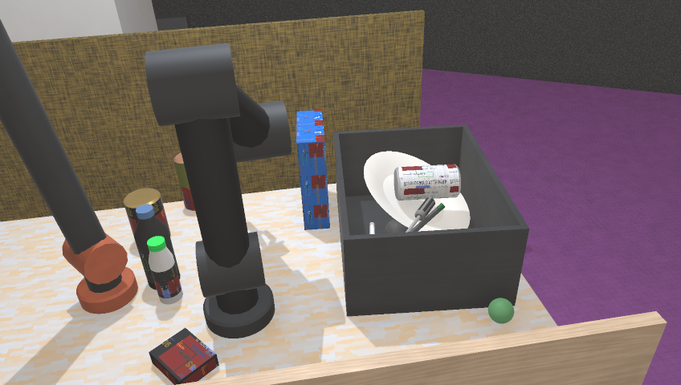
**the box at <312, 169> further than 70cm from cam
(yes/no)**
yes

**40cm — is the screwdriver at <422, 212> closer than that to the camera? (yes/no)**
no

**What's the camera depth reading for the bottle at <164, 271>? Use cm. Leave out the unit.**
93

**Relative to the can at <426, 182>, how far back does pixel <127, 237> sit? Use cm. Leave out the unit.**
15

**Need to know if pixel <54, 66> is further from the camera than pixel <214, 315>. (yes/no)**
yes

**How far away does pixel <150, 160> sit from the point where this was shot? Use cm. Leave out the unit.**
154

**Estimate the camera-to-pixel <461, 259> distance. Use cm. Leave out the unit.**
87

